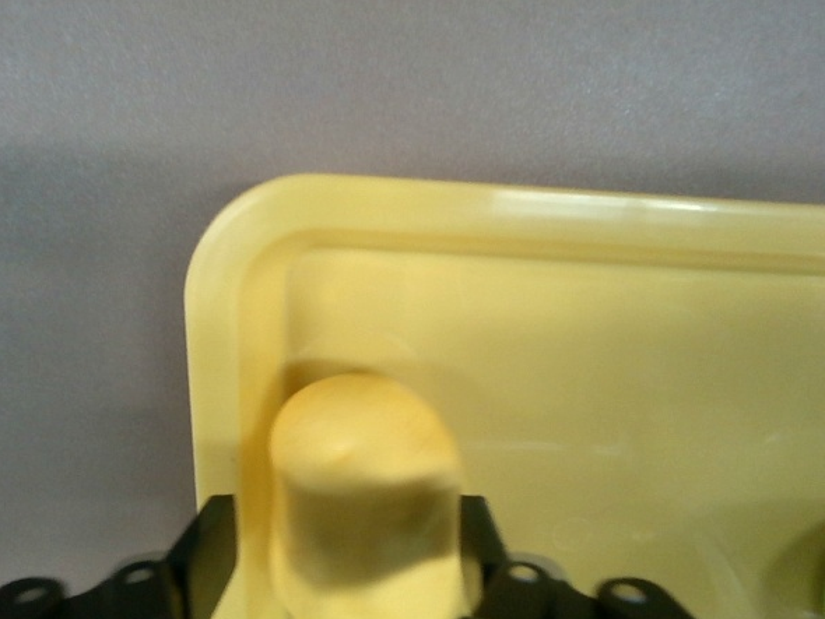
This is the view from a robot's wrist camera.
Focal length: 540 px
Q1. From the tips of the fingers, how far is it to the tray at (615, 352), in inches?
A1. 4.3 inches

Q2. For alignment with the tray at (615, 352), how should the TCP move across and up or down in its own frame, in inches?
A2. 3.5 inches right, 2.2 inches up

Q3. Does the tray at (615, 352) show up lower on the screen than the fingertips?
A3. no

